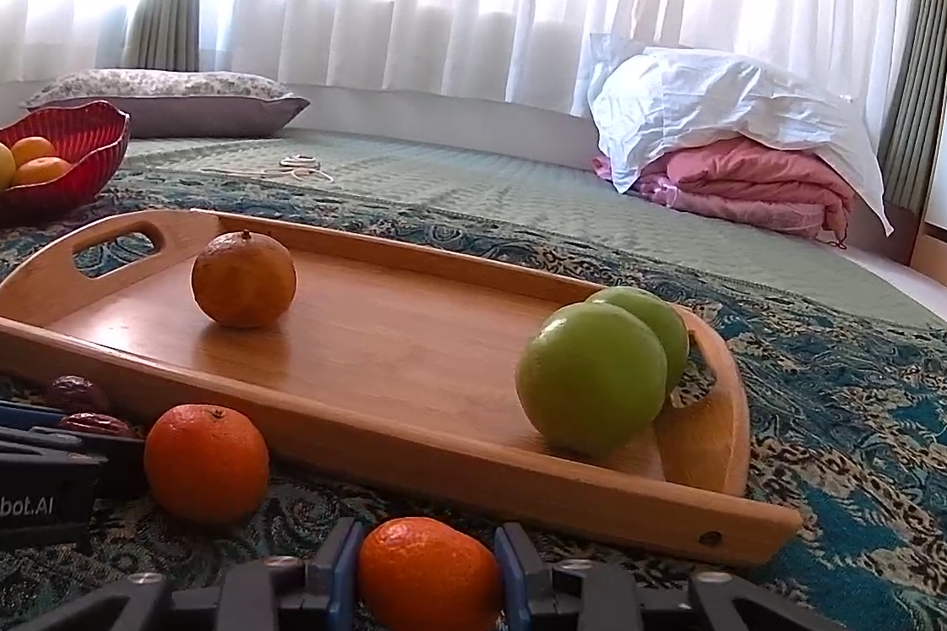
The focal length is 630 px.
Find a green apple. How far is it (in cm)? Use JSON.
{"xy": [595, 370], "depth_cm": 21.8}
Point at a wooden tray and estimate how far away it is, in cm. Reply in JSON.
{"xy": [383, 381], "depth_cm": 27.9}
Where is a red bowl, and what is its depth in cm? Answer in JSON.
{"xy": [88, 137], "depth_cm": 59.2}
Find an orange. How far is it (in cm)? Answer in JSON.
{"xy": [205, 457], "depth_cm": 17.2}
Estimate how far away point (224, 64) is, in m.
1.698
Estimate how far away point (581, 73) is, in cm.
151.8
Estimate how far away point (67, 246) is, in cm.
30.8
